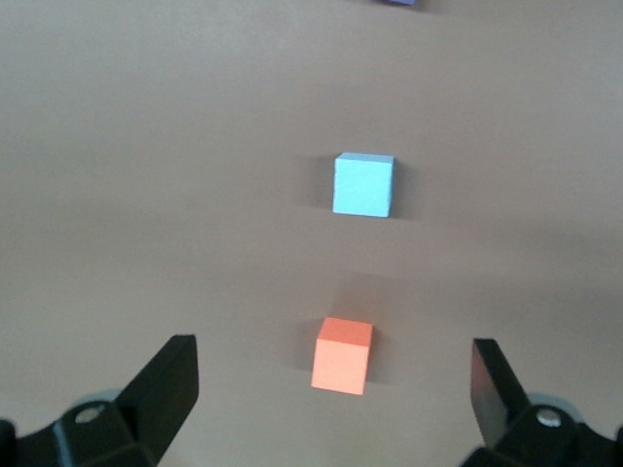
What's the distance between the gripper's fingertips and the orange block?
16.2 in
